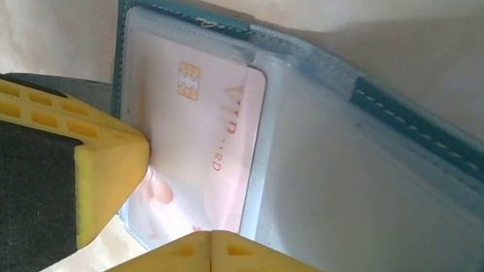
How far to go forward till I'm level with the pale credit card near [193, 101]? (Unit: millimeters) 43 mm
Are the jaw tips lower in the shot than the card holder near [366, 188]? yes
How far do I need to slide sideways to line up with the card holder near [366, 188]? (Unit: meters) right 0.039 m
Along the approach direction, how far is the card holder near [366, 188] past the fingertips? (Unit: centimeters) 0.8 cm
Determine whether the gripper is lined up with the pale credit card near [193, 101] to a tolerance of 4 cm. yes
